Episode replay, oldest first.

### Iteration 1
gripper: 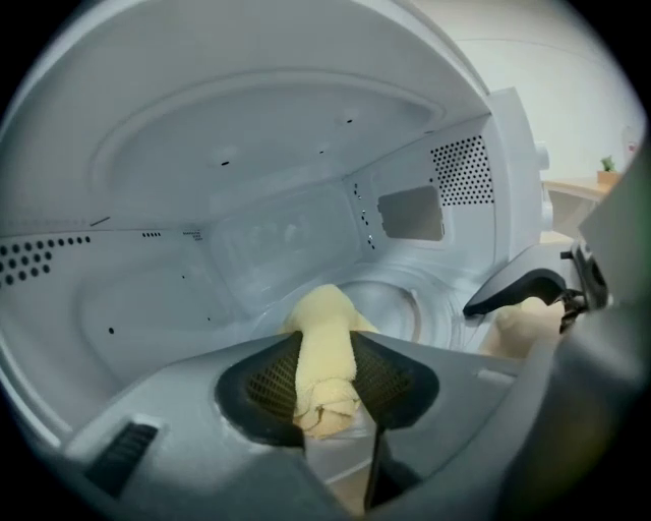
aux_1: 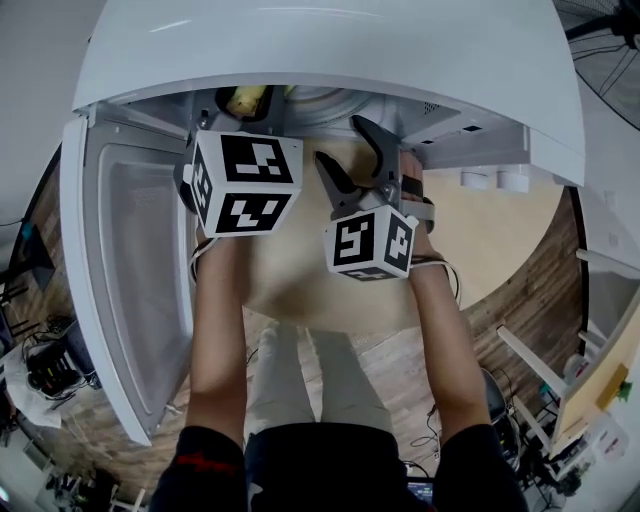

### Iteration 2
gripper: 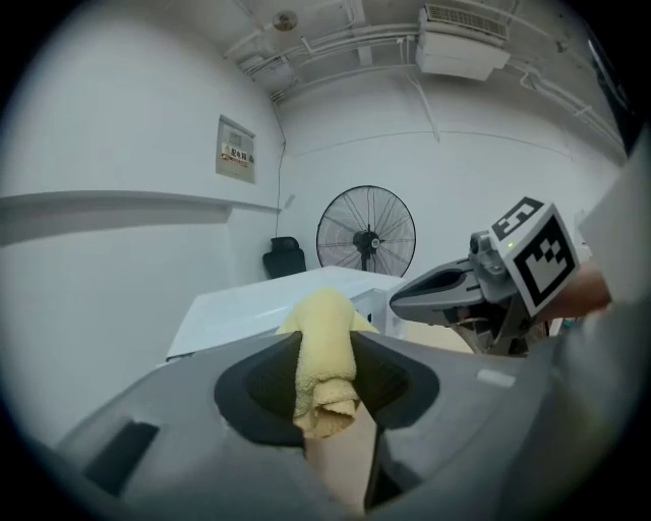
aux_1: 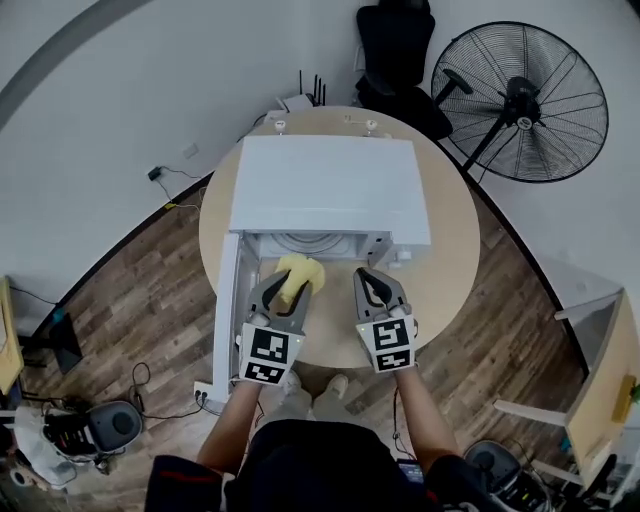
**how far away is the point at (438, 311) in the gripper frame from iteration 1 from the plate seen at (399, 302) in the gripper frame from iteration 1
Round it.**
Approximately 5 cm

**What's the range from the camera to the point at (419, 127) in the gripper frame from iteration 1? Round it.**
Approximately 11 cm

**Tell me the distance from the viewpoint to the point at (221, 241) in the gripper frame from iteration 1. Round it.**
Approximately 22 cm

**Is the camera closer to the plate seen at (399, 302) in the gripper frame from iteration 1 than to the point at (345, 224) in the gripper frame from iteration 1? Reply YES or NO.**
YES

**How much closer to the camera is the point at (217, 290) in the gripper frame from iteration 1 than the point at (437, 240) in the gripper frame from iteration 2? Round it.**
118 cm

